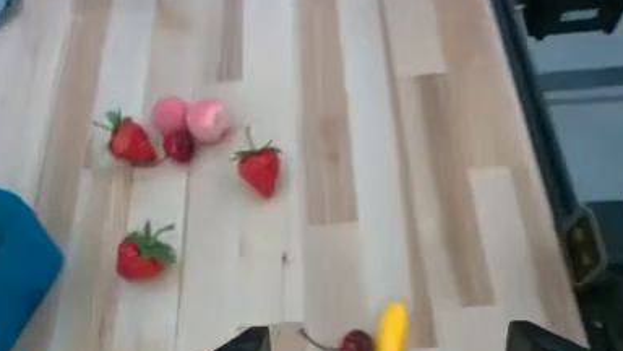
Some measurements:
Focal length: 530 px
Input: For the cherry seen at <356, 350>, the stationary target, which direction must the small strawberry seen at <258, 160> be moved horizontally in the image?
Output: Right.
Input: Which way in the image should the gripper move, vertically, to back off from the cherry seen at <356, 350>? Reply with up or down.
Output: Up.
Input: Does the gripper overshoot the cherry seen at <356, 350> with its fingertips when it advances 0.29m in its pointing direction?
Output: Yes.
